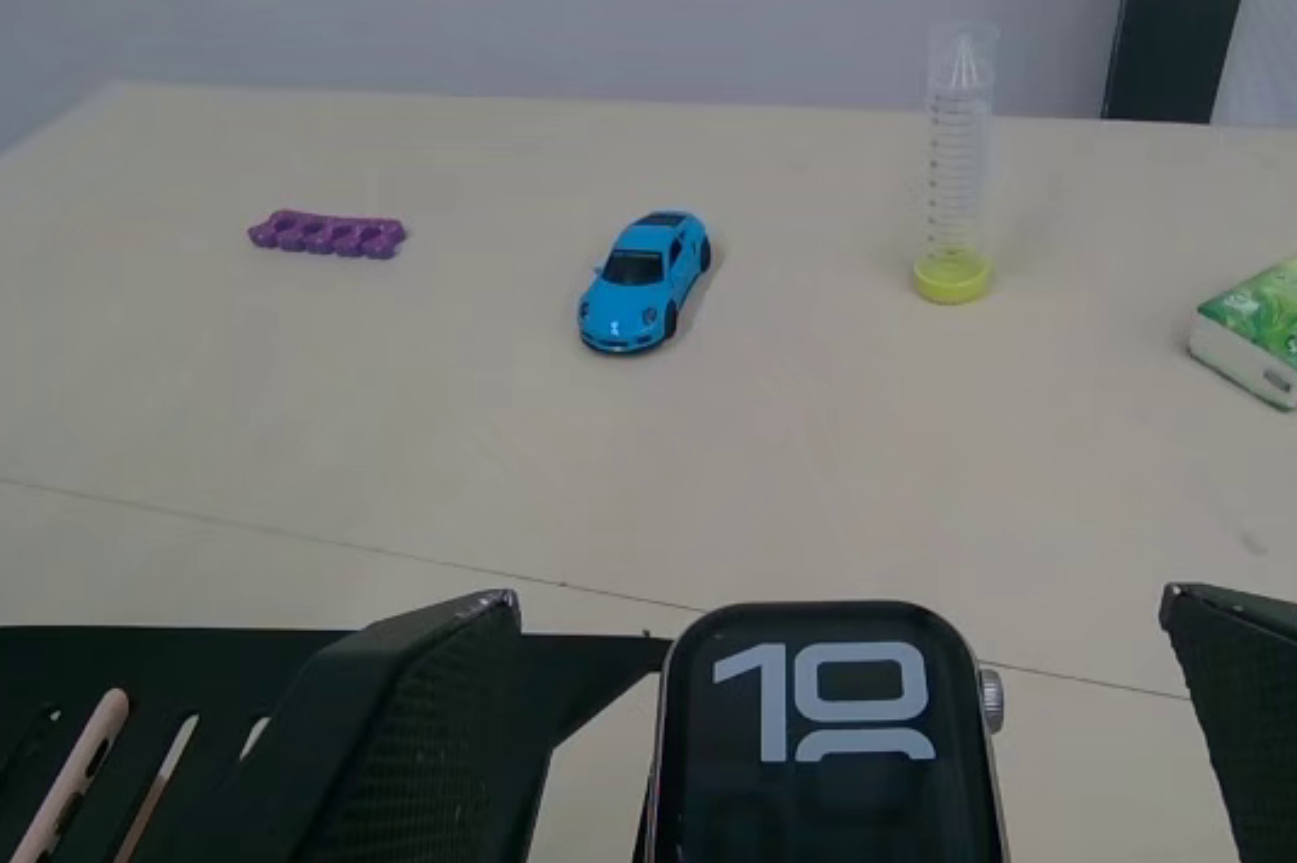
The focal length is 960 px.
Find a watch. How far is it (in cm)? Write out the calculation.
Position in the image: (825, 774)
Opposite edges: (653, 790), (997, 790)
Size in the image = 997 - 653 = 344 px
Actual size ≈ 3.5 cm
Distance from the camera = focal length × actual size / size in the image = 960 × 3.5 / 344 = 9.8 cm
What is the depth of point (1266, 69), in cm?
64.3
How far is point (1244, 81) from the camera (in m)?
0.653
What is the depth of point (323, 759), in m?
0.064
